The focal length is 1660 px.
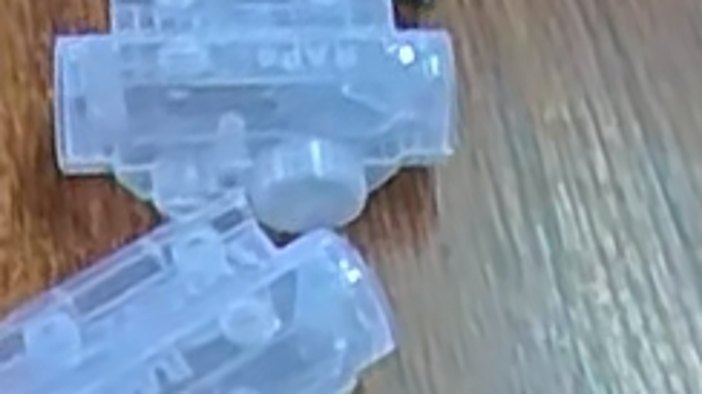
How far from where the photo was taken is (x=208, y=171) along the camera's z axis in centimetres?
28.5

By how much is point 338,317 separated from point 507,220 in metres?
0.052

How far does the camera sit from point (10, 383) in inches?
9.85

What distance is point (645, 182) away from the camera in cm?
30.7

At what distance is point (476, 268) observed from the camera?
29.7cm

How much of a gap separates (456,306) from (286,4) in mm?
62

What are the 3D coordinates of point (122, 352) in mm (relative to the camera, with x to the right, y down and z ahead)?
(-35, 24, 253)

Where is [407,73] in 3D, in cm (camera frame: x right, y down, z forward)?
(1.0, -2.2, 29.2)

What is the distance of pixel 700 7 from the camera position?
33.4 cm

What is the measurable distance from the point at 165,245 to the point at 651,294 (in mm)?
90

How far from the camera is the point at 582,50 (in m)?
0.321

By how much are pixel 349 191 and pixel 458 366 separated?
36 mm

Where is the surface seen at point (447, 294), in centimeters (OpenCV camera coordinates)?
(1.7, 1.7, 29.5)

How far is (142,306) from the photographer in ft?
0.841

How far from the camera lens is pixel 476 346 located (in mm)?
290

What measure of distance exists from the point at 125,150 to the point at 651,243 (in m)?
0.096

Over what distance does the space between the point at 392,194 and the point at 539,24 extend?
0.167ft

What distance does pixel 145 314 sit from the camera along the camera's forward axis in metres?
0.256
